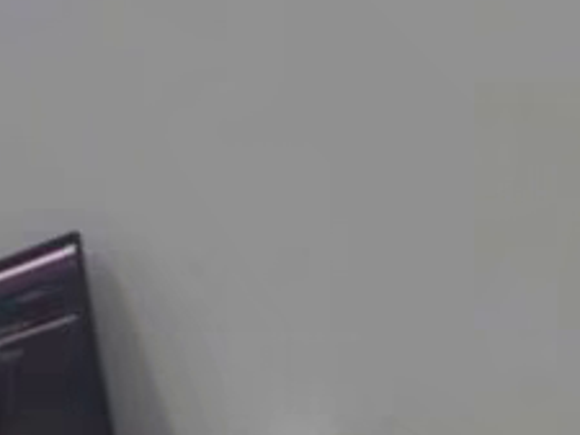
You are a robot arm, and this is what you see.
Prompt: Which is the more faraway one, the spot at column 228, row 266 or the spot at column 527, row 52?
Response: the spot at column 228, row 266

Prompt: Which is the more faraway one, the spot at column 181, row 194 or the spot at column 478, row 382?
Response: the spot at column 181, row 194

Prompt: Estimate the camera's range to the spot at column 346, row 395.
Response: 75 centimeters

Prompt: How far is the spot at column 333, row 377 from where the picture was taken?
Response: 75 centimeters

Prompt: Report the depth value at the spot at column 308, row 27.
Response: 75 centimeters

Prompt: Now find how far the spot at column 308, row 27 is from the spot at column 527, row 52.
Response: 19 centimeters

